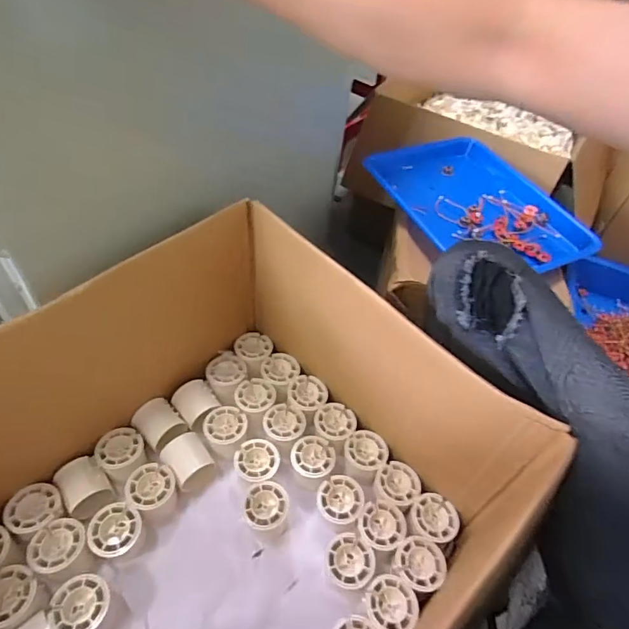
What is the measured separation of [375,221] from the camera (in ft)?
4.164

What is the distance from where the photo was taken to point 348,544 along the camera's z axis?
51.9 cm

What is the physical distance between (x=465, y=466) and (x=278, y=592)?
25.6 cm

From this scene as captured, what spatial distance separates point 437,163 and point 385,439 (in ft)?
1.675

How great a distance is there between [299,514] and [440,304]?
328mm

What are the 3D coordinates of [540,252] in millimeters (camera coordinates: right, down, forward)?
(344, -95, 696)

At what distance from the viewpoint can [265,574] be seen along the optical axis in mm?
532

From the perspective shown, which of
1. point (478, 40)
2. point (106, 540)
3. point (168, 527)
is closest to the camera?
point (478, 40)

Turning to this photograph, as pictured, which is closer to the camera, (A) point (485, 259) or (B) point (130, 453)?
(A) point (485, 259)

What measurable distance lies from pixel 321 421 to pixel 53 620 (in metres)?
0.351

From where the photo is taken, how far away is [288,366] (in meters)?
0.669

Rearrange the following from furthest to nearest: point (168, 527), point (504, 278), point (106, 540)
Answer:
point (168, 527) → point (106, 540) → point (504, 278)

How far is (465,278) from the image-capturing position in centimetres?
42.7

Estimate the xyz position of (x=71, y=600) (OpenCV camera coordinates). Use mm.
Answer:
(-249, 294, 471)

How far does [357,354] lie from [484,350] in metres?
0.163

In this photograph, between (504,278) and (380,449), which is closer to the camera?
(504,278)

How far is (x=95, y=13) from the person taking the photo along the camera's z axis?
22.43 inches

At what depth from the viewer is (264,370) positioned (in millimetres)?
662

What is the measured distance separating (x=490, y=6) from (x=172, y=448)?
55.1 centimetres

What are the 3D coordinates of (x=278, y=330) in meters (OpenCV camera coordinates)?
(-0.054, 0.023, 0.674)

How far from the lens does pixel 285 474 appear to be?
62.0 centimetres

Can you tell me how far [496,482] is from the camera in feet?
1.525
